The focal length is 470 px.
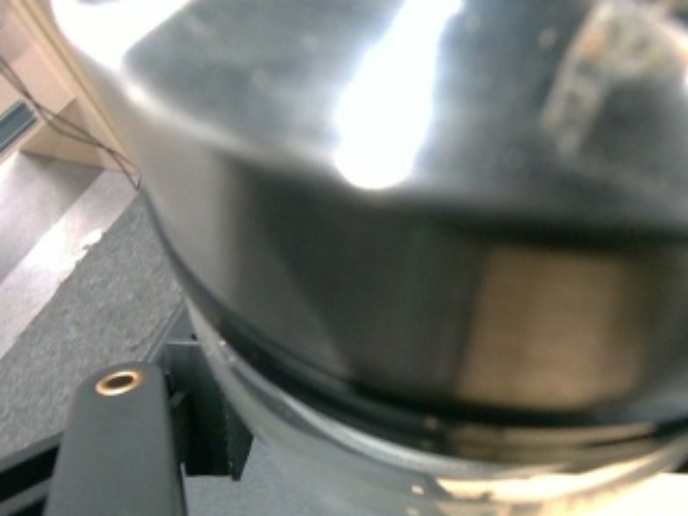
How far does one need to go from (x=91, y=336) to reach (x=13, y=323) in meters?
0.283

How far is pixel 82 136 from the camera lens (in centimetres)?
156.6

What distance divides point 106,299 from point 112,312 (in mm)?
57

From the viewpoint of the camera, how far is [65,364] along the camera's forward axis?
1.241 m

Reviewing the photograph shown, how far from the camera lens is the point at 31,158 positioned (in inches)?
72.52

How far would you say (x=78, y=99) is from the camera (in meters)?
1.427

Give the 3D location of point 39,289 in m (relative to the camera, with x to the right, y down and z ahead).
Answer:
(-0.913, 0.094, 1.455)

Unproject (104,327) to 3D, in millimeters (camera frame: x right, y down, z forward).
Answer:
(-644, 189, 1295)

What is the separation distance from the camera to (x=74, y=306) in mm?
1358

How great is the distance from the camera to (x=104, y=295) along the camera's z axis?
136.6cm

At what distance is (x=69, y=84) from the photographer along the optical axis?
138.3 centimetres

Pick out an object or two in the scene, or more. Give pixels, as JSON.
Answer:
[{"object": "jar", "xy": [433, 216]}]

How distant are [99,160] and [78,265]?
0.452 m

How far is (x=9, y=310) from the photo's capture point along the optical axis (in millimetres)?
1413

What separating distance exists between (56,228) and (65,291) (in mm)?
323
